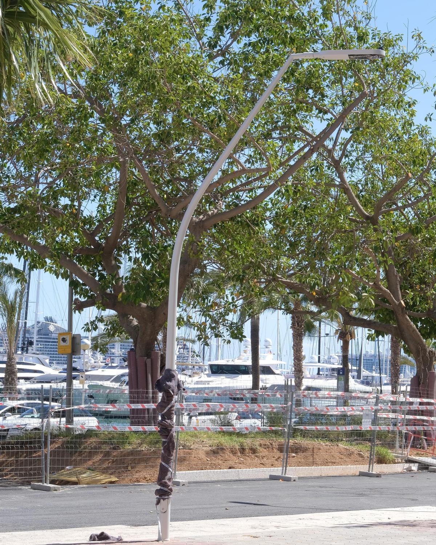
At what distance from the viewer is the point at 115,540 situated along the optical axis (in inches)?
307

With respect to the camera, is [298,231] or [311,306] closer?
[298,231]

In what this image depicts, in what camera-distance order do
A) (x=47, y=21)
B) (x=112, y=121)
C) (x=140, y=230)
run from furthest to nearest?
(x=140, y=230) > (x=112, y=121) > (x=47, y=21)

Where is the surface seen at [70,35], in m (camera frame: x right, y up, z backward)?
(-1.57, 2.51, -7.15)

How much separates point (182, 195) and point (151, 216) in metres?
1.29

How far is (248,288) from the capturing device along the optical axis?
746 inches

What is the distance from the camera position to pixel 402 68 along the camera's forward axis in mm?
17516

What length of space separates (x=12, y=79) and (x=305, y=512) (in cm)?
746

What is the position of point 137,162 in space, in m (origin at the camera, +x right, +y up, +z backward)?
(-1.78, 2.41, -14.84)

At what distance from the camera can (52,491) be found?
12258mm

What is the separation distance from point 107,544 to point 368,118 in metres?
13.0

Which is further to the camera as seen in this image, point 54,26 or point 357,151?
point 357,151

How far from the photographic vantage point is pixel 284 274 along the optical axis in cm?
1984

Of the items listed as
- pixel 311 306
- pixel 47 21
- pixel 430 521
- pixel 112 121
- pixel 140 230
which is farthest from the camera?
pixel 311 306

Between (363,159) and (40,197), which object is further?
(363,159)

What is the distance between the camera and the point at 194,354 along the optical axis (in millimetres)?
20109

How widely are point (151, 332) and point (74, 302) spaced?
9.74 ft

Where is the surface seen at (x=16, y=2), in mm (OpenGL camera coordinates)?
(-2091, 2795, -6992)

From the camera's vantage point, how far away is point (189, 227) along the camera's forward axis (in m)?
15.9

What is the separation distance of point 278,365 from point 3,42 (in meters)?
72.3

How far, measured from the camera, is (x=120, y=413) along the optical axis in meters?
15.2

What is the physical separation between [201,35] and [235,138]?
8.54m

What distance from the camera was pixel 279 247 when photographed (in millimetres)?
18531
